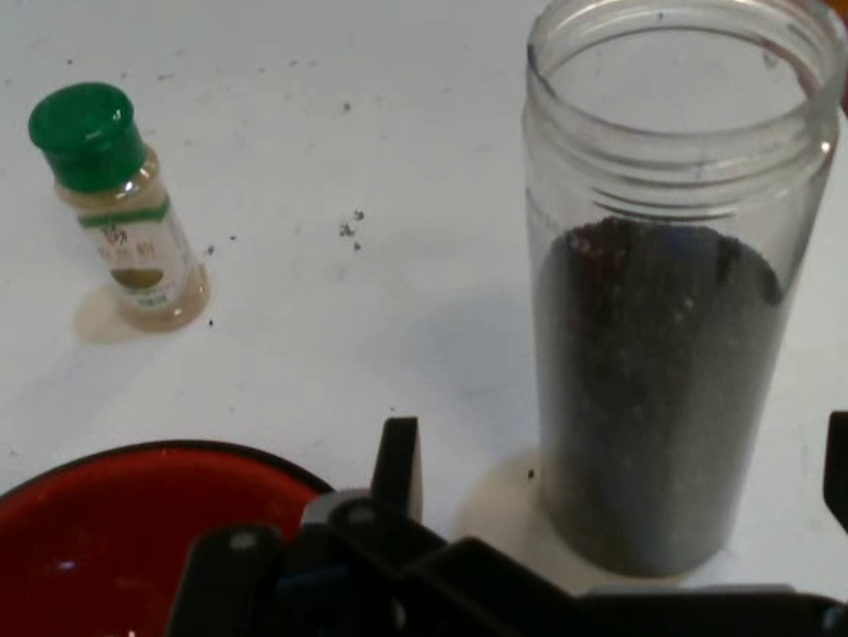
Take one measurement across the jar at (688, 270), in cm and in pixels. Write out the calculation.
Physical size ≈ 6.2 cm
Edges: (530, 247), (795, 286)
Apparent size = √((795 - 530)² + (286 - 247)²) = 268 px
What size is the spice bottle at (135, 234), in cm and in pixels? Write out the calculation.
Physical size ≈ 10.6 cm
Edges: (65, 88), (179, 325)
Apparent size = √((179 - 65)² + (325 - 88)²) = 263 px
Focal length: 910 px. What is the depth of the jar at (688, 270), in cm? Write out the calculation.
Distance = focal length × physical size / apparent size = 910 × 6.2 / 268 = 21.1 cm
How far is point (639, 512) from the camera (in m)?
0.266
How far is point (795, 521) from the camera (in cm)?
30.0
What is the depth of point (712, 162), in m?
0.174
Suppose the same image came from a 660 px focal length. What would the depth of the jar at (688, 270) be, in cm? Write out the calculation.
Distance = focal length × physical size / apparent size = 660 × 6.2 / 268 = 15.3 cm
